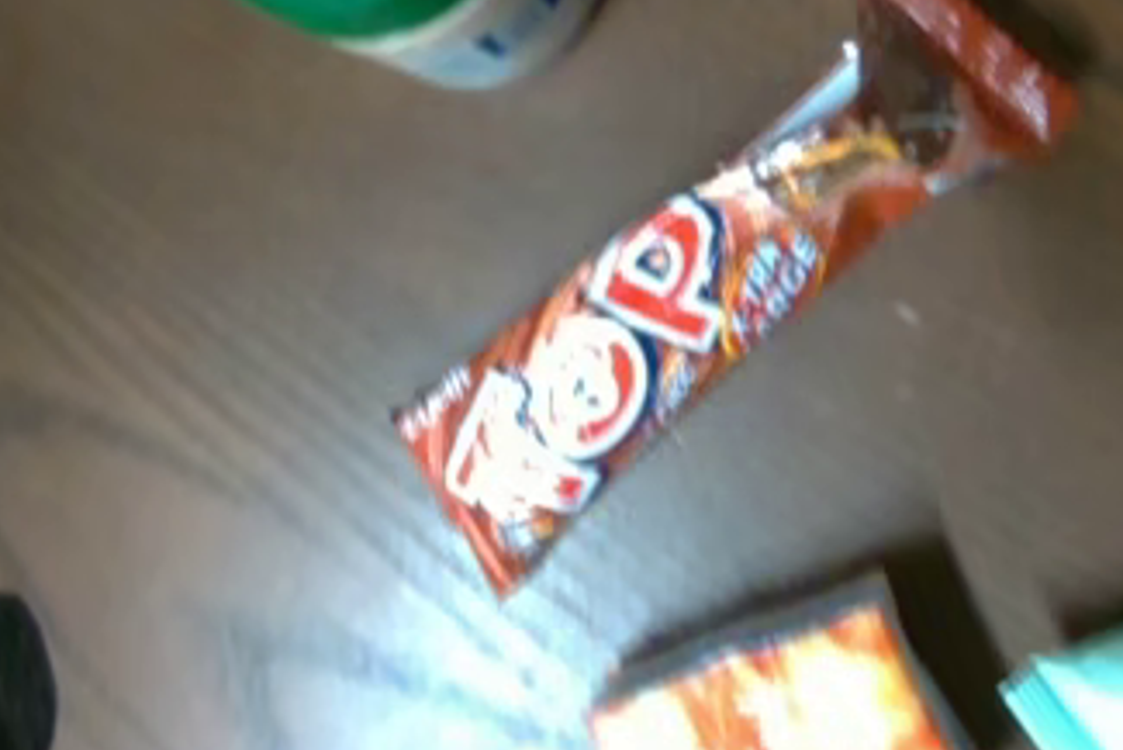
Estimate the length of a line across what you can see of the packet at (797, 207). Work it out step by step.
Real span ≈ 16.1 cm
Opposite edges: (462, 528), (991, 22)
Span in pixels = √((991 − 462)² + (528 − 22)²) = 732 px
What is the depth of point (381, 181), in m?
0.29
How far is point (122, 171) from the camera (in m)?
0.31
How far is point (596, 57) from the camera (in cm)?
27.4
